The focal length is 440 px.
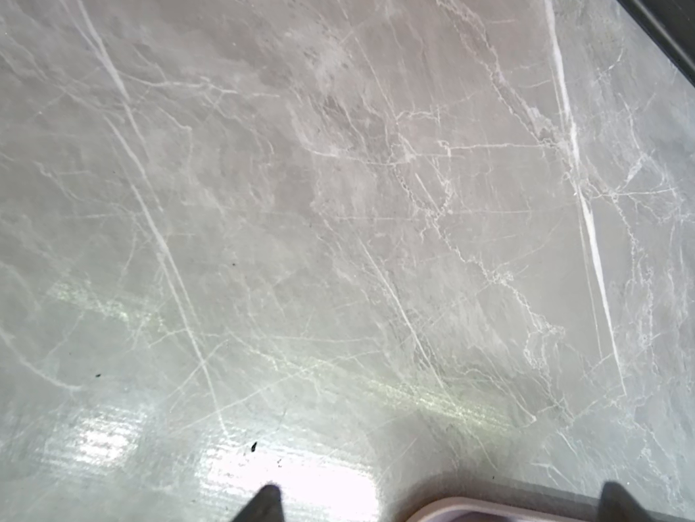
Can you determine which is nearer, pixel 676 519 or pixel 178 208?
pixel 178 208

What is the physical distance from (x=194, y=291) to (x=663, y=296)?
0.27 m

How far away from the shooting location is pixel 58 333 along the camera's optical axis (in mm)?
211

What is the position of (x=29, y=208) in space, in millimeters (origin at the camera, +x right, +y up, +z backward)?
(-118, 19, -202)

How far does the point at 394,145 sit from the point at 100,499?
19.9 cm

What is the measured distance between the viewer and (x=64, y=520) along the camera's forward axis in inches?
8.89

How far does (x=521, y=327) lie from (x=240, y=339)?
0.488 ft

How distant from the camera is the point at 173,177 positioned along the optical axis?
0.20 metres

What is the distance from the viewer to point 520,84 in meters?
0.22

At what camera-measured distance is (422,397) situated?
239mm

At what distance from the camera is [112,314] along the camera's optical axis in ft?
0.70

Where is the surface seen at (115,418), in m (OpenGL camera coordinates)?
(-0.097, -0.064, -0.220)

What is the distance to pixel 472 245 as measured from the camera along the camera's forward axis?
227mm

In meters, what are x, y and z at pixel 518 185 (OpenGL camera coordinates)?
(0.093, 0.038, -0.225)

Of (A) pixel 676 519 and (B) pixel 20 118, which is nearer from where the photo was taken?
(B) pixel 20 118

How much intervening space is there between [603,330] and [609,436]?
7.3 cm

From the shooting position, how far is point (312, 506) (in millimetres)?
242

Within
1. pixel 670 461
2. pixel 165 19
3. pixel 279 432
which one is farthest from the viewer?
pixel 670 461

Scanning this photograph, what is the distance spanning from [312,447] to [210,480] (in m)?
0.05

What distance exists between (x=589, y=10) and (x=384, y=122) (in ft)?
0.42

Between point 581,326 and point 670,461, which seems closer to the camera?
point 581,326

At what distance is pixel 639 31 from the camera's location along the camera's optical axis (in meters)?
0.22

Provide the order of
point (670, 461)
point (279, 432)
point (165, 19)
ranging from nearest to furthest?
point (165, 19)
point (279, 432)
point (670, 461)
